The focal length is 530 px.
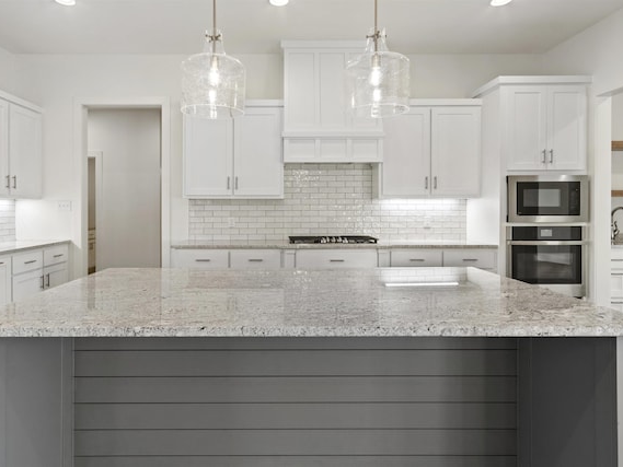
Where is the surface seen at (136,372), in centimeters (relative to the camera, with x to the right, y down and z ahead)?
(-65, 52, 195)

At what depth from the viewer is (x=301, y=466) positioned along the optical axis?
198 centimetres

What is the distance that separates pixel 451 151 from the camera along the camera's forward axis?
481 centimetres

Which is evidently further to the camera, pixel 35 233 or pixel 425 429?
pixel 35 233

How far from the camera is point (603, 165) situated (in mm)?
4397

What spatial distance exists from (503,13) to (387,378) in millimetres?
3331

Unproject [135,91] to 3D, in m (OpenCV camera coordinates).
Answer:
(-1.72, -1.39, 5.09)

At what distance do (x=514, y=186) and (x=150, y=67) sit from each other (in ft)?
11.7

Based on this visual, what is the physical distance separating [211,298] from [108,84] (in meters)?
3.97

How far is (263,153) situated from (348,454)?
326cm

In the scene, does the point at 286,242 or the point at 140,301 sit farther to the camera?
the point at 286,242

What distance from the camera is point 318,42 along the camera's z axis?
4.66 metres

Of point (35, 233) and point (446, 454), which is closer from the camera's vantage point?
point (446, 454)

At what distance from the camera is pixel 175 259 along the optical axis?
460 centimetres

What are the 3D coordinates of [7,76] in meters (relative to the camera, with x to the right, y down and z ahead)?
(-2.87, -1.49, 4.91)

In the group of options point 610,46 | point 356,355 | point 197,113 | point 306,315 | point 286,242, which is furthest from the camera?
point 286,242

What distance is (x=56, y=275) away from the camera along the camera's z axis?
4866 mm

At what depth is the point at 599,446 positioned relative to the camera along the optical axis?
154 cm

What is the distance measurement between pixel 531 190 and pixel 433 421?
3047 millimetres

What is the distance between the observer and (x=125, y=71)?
509 centimetres

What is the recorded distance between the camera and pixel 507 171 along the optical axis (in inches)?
176

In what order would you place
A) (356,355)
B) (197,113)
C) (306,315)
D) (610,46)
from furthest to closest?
1. (610,46)
2. (197,113)
3. (356,355)
4. (306,315)

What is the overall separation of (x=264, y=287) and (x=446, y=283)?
0.77m
